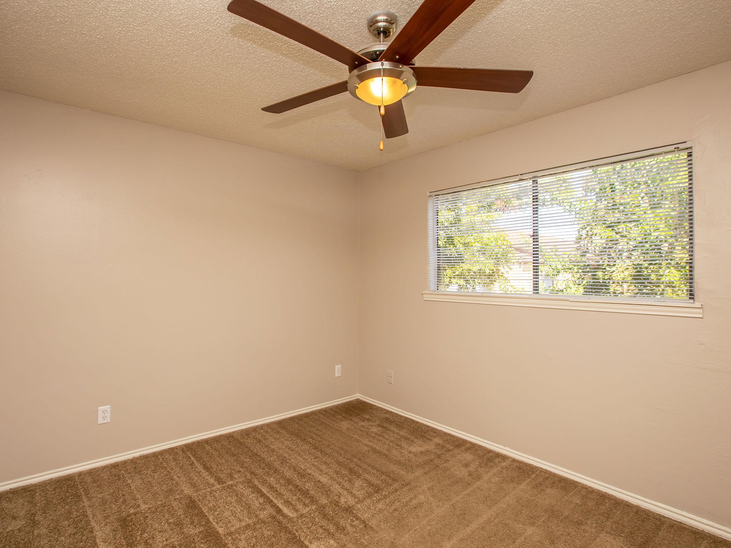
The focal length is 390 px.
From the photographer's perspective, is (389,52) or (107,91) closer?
(389,52)

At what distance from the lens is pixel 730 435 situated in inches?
79.9

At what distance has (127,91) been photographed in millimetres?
2341

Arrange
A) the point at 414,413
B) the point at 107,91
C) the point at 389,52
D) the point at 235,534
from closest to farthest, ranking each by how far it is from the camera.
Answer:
the point at 389,52 → the point at 235,534 → the point at 107,91 → the point at 414,413

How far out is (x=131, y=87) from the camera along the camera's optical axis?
2.29 metres

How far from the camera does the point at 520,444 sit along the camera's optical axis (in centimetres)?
282

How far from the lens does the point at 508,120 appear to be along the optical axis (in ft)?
9.14

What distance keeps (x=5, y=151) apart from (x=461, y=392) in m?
3.56

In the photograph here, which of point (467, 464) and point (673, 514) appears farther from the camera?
point (467, 464)

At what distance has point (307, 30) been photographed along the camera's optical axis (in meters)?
1.23

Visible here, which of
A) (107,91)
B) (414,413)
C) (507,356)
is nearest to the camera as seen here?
(107,91)

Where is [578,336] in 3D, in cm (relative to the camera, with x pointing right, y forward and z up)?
(139, 256, -41)

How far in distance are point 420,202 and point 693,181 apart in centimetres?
191

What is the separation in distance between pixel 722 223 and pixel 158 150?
360cm

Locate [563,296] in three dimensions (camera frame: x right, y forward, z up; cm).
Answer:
(135, 266, -15)

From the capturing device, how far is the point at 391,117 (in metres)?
1.83

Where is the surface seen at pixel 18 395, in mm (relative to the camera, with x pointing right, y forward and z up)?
(-2158, 2358, -757)

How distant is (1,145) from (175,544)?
2.51m

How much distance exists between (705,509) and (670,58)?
237 centimetres

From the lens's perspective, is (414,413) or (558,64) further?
(414,413)

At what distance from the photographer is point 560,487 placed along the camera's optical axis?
2.43m

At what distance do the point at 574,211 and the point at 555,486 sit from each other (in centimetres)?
177

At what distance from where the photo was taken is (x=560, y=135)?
2.65 m
